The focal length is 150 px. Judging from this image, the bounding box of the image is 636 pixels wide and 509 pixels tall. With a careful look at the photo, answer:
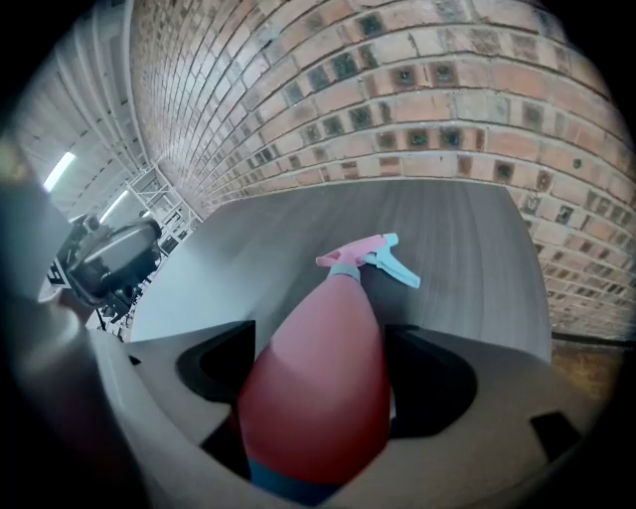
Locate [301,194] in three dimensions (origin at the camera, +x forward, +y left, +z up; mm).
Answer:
(382, 48, 145)

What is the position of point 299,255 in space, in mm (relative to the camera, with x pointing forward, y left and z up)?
(230, 31, -11)

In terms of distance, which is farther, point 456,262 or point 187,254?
point 187,254

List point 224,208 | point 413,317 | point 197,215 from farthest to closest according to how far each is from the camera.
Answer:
point 197,215 > point 224,208 > point 413,317

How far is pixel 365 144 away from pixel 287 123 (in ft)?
0.758

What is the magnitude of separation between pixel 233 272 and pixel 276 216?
6.58 inches

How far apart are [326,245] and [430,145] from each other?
11.79 inches

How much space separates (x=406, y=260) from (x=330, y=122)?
359mm

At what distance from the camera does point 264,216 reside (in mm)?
390

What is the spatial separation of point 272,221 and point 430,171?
0.387m

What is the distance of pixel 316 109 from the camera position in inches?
11.20

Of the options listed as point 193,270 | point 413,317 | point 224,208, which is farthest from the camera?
point 224,208

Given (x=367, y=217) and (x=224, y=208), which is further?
(x=224, y=208)

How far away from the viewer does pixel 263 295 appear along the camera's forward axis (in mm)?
206

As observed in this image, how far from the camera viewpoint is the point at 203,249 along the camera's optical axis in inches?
18.04

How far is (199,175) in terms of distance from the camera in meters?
0.973

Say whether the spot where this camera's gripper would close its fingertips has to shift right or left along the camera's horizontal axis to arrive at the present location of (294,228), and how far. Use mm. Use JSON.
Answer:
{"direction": "left", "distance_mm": 42}

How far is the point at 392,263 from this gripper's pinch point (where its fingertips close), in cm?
10.1

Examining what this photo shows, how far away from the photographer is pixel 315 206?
30.9 cm

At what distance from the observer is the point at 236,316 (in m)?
0.200

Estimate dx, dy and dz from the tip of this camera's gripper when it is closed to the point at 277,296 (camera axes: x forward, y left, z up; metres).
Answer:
(0.088, 0.050, -0.012)

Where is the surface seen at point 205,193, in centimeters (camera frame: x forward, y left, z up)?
(123.5, 114.7, 55.9)

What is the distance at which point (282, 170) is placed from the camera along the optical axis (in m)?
0.514

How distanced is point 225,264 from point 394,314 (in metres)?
0.345

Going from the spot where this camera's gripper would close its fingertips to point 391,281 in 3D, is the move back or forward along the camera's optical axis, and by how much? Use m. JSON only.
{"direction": "forward", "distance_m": 0.041}

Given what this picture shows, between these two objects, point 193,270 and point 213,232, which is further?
point 213,232

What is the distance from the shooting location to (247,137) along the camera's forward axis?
45.3cm
